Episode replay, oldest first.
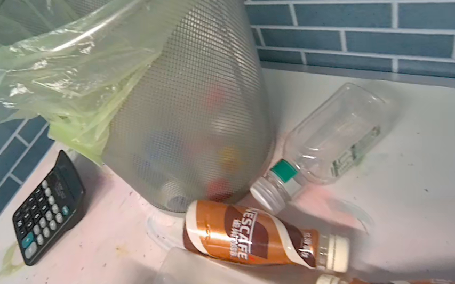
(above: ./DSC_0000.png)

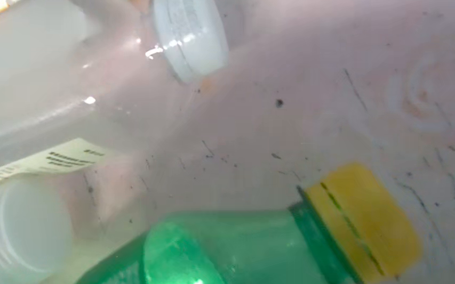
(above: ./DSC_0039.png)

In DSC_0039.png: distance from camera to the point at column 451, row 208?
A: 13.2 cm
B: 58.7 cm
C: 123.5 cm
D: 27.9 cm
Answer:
A
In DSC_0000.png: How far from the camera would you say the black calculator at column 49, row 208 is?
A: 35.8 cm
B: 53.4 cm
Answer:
B
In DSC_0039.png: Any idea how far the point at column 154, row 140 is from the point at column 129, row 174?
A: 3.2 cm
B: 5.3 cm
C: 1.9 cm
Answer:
C
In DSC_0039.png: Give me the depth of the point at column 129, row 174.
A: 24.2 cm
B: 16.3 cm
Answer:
B
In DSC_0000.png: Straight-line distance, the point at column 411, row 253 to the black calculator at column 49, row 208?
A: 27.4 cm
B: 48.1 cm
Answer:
B
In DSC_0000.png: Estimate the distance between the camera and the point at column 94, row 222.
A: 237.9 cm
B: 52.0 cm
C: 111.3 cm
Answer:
B
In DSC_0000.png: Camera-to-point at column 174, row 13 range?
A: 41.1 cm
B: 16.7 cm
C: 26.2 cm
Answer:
C
